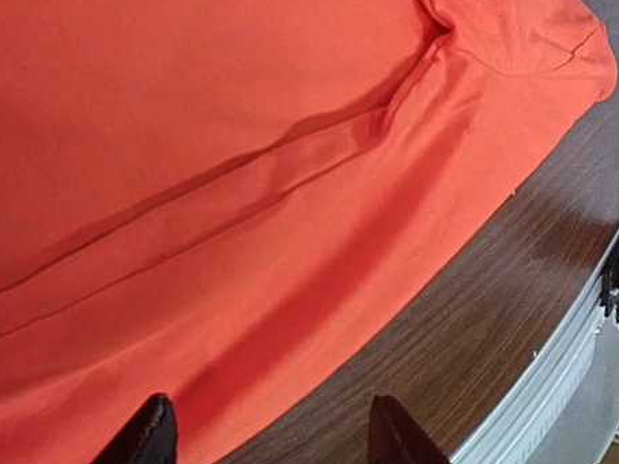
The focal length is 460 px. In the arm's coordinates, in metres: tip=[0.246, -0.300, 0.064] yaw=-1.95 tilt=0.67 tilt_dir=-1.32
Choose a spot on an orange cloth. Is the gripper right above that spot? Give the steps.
Orange cloth: pixel (172, 105)
Spot straight below the gripper: (177, 337)
Error right in the image ≈ 0.000 m
Error up in the image ≈ 0.074 m
Image right, in the arm's axes = (cos(yaw), sin(yaw)) = (cos(-1.95), sin(-1.95)) = (-0.370, -0.929)
Image up, in the arm's axes = (-sin(yaw), cos(yaw)) = (0.929, -0.370)
Move = error right × image right + error up × image up = 0.000 × (-0.370, -0.929) + 0.074 × (0.929, -0.370) = (0.069, -0.027) m
Goal = tip + move = (0.246, -0.300) + (0.069, -0.027) = (0.315, -0.327) m
Distance to move = √(0.069² + (-0.027)²) = 0.074 m
Lined up (within 0.02 m)? 0.074 ≥ 0.02, so no
